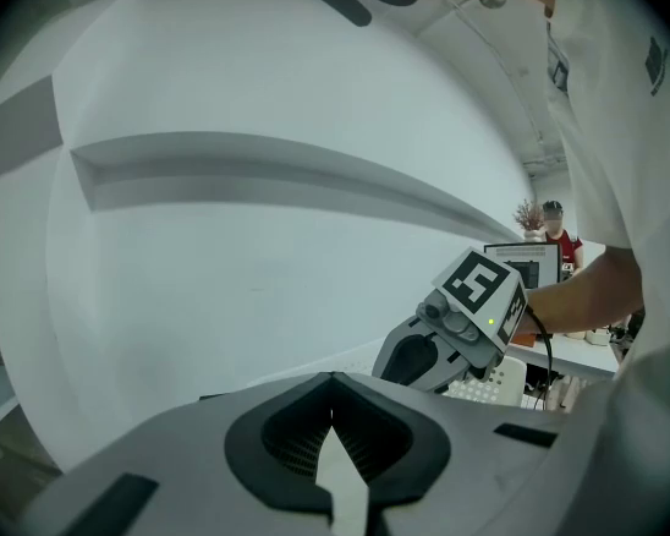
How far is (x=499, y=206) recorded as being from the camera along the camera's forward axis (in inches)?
49.11

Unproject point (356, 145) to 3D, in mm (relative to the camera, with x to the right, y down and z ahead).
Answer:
(75, -431, 583)

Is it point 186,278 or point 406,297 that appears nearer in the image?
point 186,278

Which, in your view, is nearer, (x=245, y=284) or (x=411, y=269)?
(x=245, y=284)

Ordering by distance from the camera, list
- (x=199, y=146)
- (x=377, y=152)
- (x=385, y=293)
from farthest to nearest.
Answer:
(x=385, y=293)
(x=377, y=152)
(x=199, y=146)

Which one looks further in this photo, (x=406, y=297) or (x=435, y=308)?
(x=406, y=297)

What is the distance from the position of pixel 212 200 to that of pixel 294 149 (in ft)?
1.023

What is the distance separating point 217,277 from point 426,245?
1.006 m

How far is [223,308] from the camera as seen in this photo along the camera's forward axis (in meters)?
0.543

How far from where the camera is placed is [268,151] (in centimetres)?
52.6

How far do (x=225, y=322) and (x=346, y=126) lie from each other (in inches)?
31.13

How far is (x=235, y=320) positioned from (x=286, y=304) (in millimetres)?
186

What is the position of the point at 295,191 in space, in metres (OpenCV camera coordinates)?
(-0.146, -0.284, 0.650)

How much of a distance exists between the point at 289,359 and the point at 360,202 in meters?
0.703

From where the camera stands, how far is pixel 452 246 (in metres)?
1.110

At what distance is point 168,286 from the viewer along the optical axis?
0.461 metres

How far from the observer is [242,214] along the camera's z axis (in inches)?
22.51

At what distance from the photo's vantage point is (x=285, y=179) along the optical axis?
2.076 feet

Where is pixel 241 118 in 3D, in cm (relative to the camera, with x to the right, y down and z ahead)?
(-26.3, -43.1, 41.5)

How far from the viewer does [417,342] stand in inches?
7.84

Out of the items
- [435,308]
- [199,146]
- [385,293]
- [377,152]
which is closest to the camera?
[435,308]

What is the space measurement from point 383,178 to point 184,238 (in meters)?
0.773

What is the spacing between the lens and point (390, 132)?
0.661 meters
